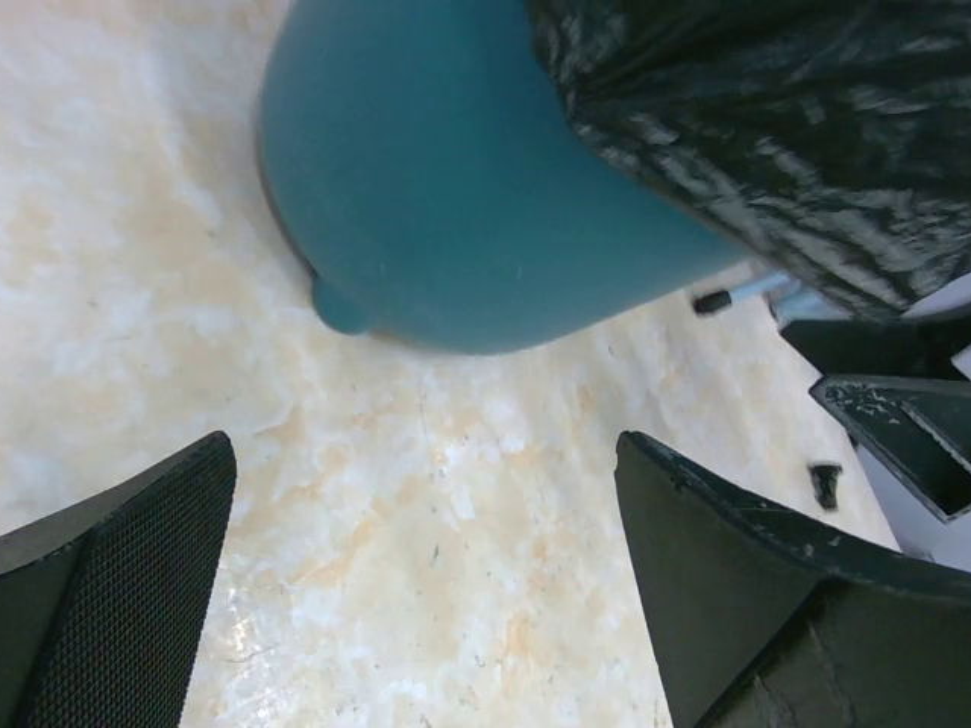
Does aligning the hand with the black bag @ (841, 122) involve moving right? Yep
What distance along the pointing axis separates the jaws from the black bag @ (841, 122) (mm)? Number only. 58
